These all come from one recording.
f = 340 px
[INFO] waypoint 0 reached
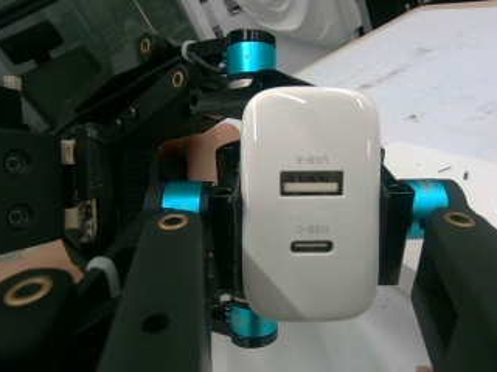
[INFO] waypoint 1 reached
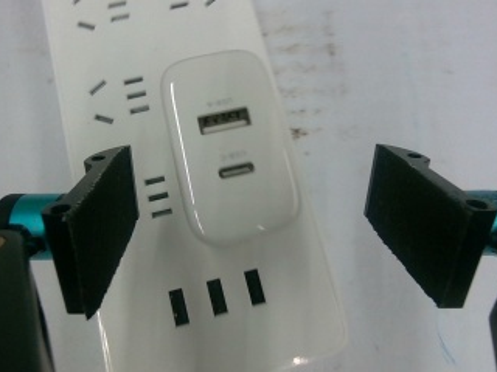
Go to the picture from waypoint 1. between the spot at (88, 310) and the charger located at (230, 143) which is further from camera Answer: The charger located at (230, 143).
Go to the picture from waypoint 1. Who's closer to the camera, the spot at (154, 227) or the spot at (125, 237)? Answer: The spot at (125, 237).
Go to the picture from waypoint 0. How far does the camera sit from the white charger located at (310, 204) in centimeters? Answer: ~8.5 cm.
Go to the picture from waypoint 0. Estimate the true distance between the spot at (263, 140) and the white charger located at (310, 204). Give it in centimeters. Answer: ~2.0 cm.
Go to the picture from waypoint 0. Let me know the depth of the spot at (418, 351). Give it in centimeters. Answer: ~15.3 cm.
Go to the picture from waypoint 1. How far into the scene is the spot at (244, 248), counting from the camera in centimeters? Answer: ~12.2 cm.
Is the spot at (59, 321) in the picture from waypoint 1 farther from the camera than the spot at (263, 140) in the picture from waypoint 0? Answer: Yes.
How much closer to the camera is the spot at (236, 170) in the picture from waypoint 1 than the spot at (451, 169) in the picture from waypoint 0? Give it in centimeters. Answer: 6.7 cm.
